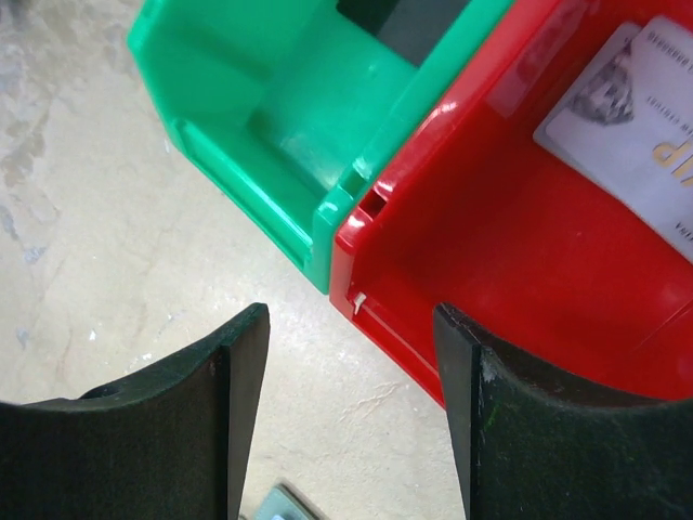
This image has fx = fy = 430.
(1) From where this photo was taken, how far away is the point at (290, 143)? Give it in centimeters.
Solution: 22.9
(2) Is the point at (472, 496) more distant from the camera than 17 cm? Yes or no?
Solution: No.
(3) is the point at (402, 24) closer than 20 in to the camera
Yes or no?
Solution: Yes.
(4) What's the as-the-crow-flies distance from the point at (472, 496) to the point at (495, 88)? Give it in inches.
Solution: 4.3
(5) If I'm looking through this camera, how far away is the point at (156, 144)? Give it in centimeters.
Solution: 26.9
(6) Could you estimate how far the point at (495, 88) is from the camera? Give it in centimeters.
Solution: 12.2
